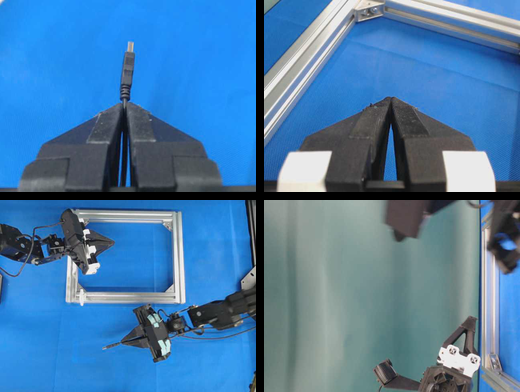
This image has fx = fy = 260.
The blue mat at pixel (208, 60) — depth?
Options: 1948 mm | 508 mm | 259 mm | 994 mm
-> 259 mm
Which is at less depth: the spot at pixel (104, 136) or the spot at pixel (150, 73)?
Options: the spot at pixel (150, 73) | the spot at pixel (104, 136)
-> the spot at pixel (104, 136)
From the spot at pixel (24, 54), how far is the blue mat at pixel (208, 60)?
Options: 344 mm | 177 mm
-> 177 mm
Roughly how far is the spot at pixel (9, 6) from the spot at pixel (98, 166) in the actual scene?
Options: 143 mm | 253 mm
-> 253 mm
